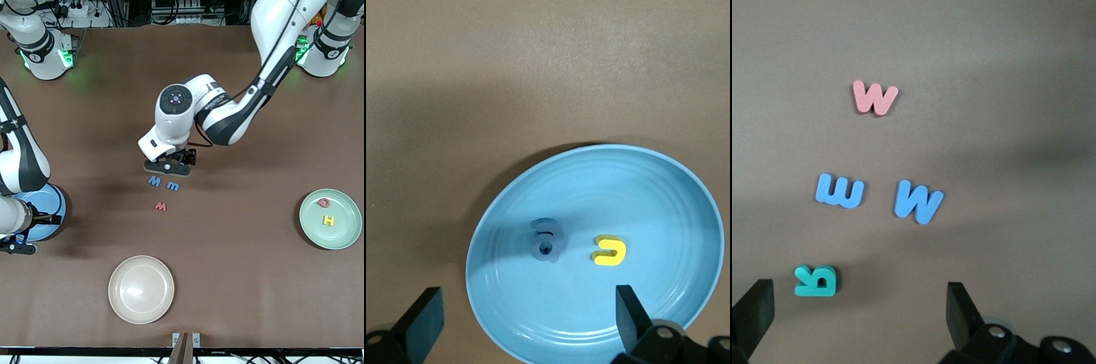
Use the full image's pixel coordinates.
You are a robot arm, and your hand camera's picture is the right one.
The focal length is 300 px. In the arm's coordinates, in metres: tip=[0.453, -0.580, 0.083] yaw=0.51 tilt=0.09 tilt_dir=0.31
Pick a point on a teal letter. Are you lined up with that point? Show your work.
Teal letter: pixel (817, 280)
Spot straight below the gripper: (857, 245)
Error right in the picture ≈ -0.035 m
Error up in the picture ≈ -0.026 m
Picture right, in the arm's axes = (cos(yaw), sin(yaw)) = (cos(0.51), sin(0.51)) = (0.873, 0.488)
Picture up, in the arm's axes = (-sin(yaw), cos(yaw)) = (-0.488, 0.873)
Move = error right · picture right + error up · picture up = -0.035 · (0.873, 0.488) + (-0.026) · (-0.488, 0.873) = (-0.018, -0.040) m
Target = tip + move = (0.453, -0.580) + (-0.018, -0.040) = (0.435, -0.620) m
Length of the move = √((-0.018)² + (-0.040)²) = 0.044 m
Lined up (within 0.02 m)? 0.044 ≥ 0.02, so no
